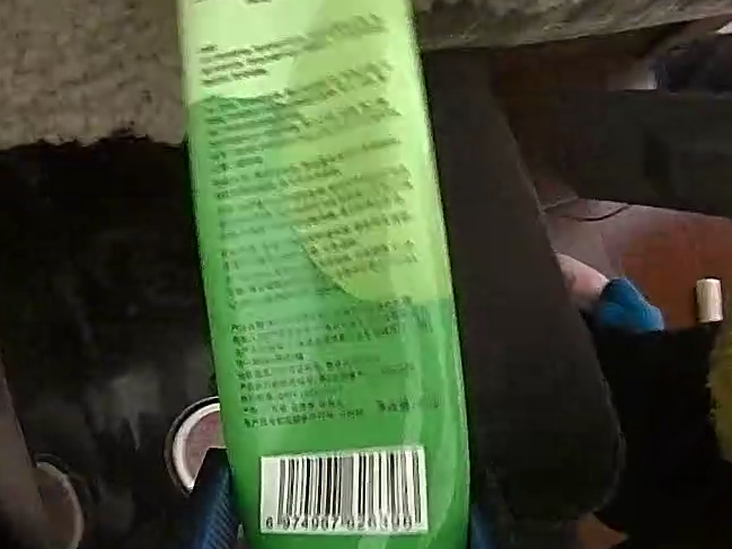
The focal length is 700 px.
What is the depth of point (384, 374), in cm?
10.5
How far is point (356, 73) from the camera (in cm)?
10.7
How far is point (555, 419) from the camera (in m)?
0.238
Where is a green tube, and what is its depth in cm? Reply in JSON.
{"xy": [317, 288], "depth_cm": 10.7}
